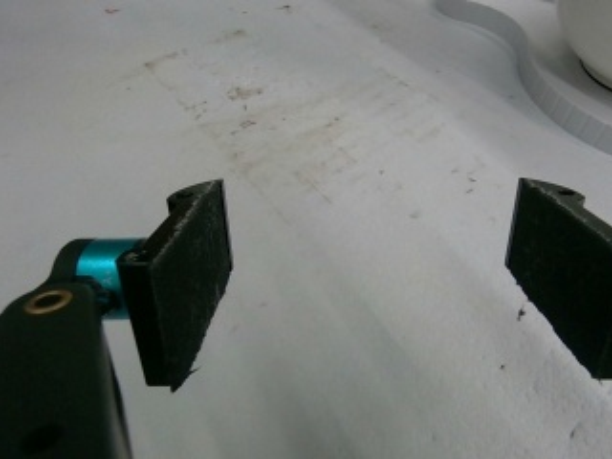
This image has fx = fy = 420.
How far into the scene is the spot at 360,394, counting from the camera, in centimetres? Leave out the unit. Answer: 14.4
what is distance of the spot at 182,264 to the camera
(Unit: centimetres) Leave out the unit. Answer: 8.7
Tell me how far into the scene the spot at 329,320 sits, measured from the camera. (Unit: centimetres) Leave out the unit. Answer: 16.2
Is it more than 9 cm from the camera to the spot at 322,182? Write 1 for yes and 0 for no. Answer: 1
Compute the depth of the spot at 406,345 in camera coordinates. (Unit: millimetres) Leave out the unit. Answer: 154
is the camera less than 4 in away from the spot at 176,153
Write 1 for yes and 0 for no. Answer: 0
